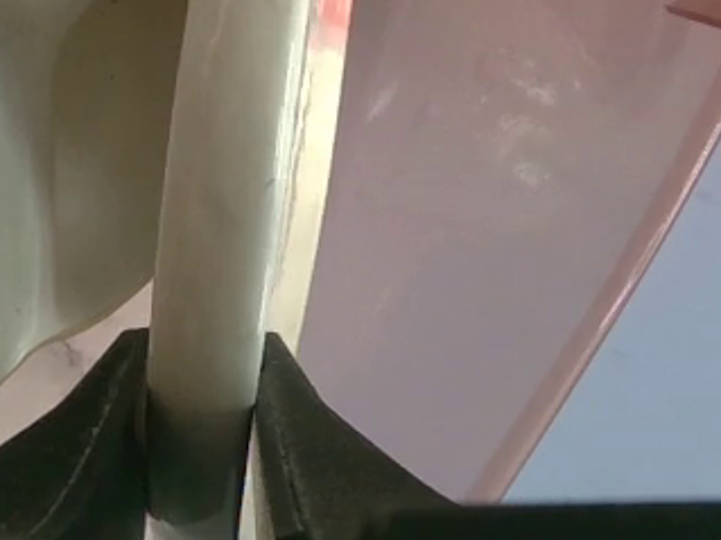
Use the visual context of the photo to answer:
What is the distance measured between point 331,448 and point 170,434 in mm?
34

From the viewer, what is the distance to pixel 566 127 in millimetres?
289

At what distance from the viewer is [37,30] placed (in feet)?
0.603

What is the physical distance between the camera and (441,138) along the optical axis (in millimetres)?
305

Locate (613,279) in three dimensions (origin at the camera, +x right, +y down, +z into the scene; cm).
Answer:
(7.9, 0.2, 29.6)

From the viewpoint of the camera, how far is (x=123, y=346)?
121mm

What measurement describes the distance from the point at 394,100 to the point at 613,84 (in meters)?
0.072

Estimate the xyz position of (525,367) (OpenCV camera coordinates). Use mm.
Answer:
(51, 30, 294)

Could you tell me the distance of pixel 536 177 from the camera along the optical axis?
0.296 metres

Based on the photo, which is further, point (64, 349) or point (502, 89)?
point (64, 349)

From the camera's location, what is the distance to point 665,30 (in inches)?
10.25

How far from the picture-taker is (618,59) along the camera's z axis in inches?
10.70

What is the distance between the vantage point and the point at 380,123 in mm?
313

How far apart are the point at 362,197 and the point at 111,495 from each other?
0.785 feet

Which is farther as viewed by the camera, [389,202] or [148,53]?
[389,202]

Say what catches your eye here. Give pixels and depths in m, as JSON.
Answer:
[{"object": "bin", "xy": [568, 80], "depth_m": 0.281}]

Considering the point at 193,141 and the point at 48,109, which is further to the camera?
the point at 48,109

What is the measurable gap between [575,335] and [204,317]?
0.206 metres
